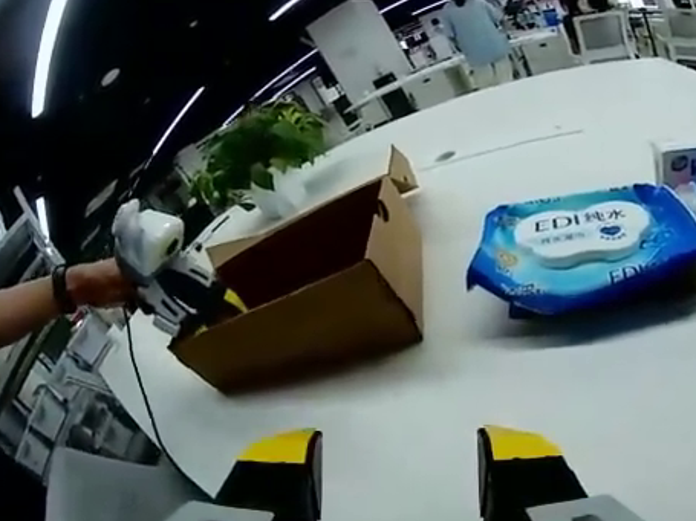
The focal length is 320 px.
point (132,179) rearward offset from point (167,469): 4.776 m
point (537,67) distance to camera: 2.109 m
camera depth of point (234,459): 0.262 m
point (390,281) ↔ point (234,459) distance: 0.233 m
distance from camera to point (491,75): 2.194 m
point (658,382) depth from viewpoint: 0.109 m
line length point (537,67) to point (491,75): 0.479 m
